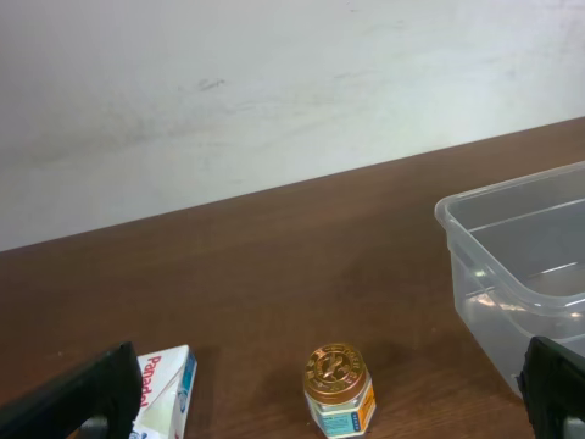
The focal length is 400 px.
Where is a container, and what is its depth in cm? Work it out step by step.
Location: (338, 379)
Endpoints: (306, 396), (371, 385)
Apparent size = sqrt((371 - 306)^2 + (396 - 385)^2) = 66 px
Real size: about 4.0 cm
Distance = focal length * real size / apparent size = 400 * 4.0 / 66 = 24.2 cm
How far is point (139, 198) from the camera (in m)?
0.60
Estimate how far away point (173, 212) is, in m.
0.61
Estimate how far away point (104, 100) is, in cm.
53.2
